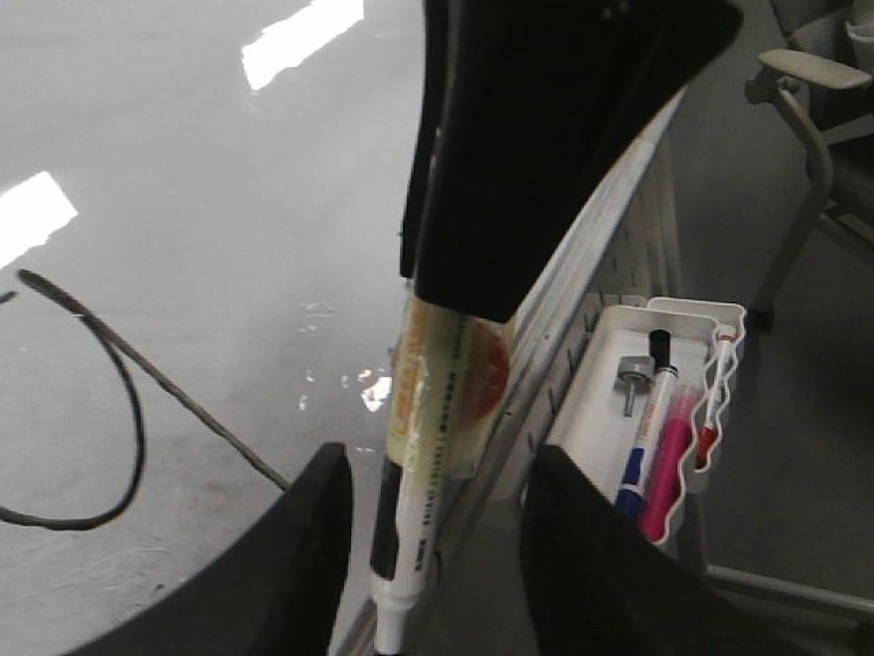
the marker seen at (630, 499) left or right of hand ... right
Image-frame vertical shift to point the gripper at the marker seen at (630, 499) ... down
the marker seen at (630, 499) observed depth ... 40.1cm
